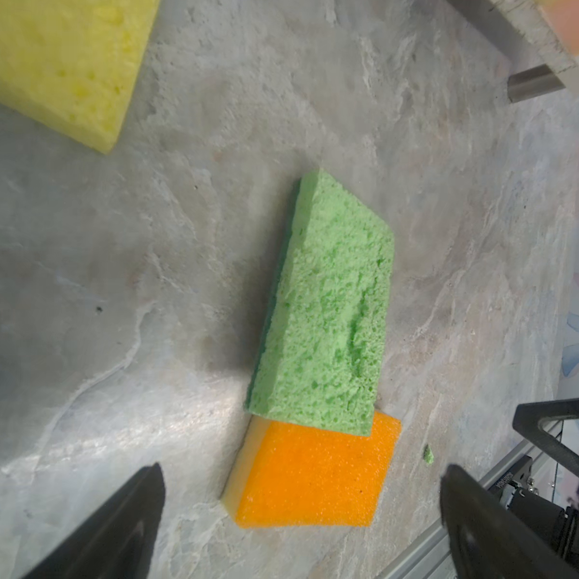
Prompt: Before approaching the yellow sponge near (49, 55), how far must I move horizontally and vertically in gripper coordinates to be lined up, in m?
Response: Left 0.073 m / up 0.105 m

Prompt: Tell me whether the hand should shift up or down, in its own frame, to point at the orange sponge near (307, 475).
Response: Down

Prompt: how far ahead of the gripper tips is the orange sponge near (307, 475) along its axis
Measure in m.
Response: About 0.059 m

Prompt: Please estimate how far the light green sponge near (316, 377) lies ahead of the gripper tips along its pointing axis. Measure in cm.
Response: About 5.9 cm

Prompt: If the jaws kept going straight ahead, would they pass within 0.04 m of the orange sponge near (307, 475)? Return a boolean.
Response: False

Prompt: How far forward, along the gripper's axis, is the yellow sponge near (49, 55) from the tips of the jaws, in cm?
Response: About 5.5 cm

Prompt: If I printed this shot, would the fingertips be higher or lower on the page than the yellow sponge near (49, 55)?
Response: Lower

